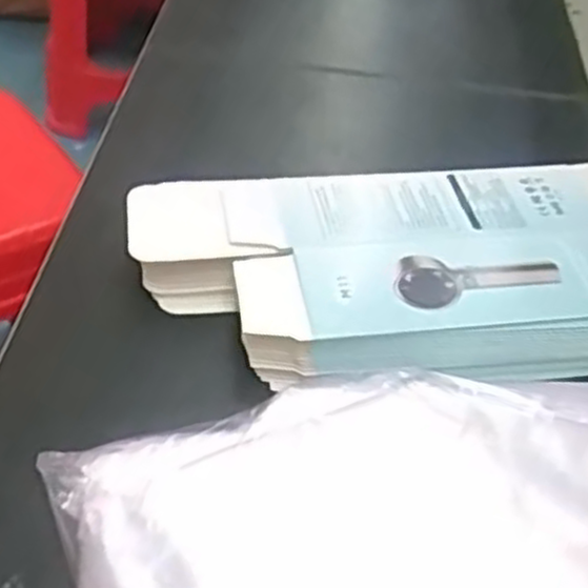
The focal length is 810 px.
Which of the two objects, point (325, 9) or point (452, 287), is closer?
point (452, 287)

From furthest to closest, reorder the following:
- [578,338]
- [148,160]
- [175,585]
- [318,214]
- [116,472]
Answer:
[148,160]
[318,214]
[578,338]
[116,472]
[175,585]

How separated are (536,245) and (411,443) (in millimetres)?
146

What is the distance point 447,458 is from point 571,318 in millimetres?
112

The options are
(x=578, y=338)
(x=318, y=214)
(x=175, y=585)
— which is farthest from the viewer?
(x=318, y=214)

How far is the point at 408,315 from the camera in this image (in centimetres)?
35.3

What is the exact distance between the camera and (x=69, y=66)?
1576 millimetres

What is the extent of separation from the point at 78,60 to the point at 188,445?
1380mm

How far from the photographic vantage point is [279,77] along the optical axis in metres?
0.564

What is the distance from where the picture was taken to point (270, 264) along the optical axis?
0.378 m

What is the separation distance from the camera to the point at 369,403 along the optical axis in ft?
0.990

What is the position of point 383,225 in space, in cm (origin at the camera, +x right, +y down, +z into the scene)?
(4.4, -3.3, 39.6)

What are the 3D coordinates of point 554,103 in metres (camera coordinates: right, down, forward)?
(0.178, -0.129, 0.549)

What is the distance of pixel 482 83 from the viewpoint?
0.557 m

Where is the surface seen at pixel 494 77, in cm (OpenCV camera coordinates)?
(14.0, -15.0, 56.5)

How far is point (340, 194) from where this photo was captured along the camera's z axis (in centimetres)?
41.4

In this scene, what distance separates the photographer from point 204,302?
1.261ft

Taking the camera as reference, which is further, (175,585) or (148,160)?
(148,160)

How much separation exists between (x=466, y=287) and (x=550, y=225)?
0.069 metres

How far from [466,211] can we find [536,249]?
4.2cm

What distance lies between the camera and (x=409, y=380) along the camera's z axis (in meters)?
0.307

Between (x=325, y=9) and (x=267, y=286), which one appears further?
(x=325, y=9)
